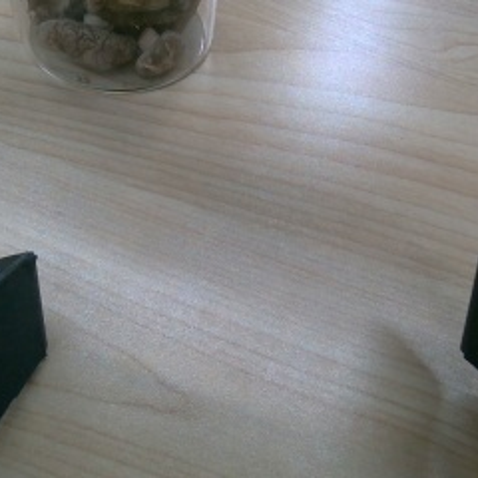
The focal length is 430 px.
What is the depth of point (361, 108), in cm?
14.3
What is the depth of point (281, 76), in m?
0.147
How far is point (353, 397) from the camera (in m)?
0.097
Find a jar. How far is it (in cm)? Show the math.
Position in the image: (112, 44)
Edges: (28, 45), (210, 45)
Apparent span = 210 − 28 = 182 px
Actual span ≈ 5.7 cm
Depth = focal length × actual span ÷ apparent span = 430 × 5.7 ÷ 182 = 13.5 cm
